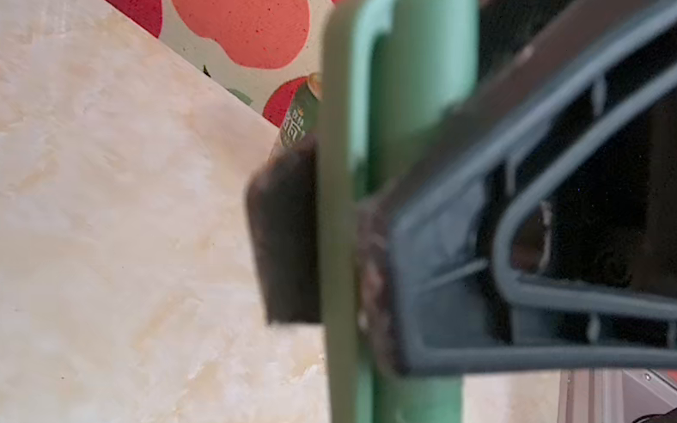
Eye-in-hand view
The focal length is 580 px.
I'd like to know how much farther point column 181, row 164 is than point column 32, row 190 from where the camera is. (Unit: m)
0.097

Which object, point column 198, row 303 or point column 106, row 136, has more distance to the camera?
point column 106, row 136

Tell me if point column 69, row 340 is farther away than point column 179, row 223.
No

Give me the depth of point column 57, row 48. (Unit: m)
0.614

